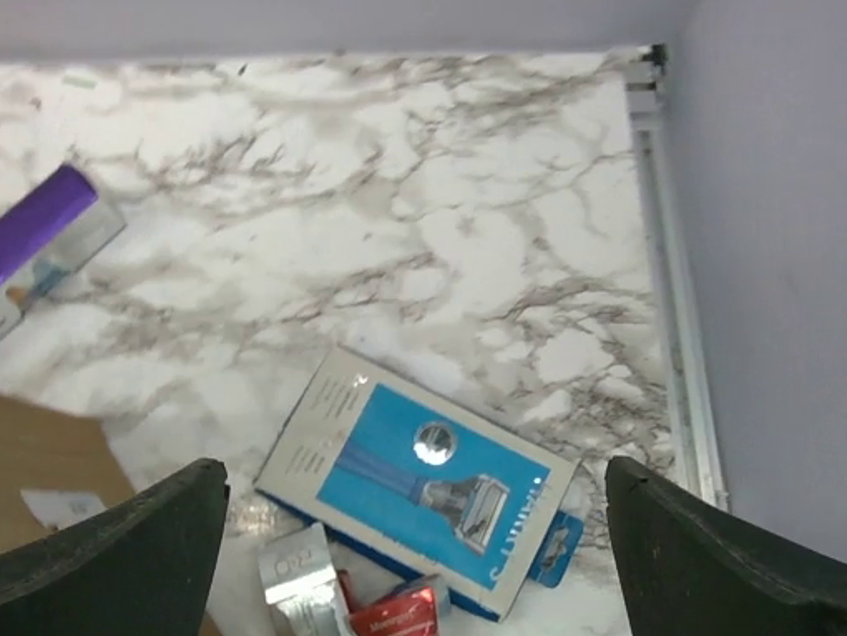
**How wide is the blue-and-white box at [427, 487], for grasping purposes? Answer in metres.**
0.116 m

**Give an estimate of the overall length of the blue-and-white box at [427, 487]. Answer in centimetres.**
19.5 cm

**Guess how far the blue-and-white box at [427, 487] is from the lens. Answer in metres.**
0.440 m

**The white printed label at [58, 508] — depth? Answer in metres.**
0.355 m

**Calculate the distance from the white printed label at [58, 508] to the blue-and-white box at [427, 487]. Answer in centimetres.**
21.8 cm

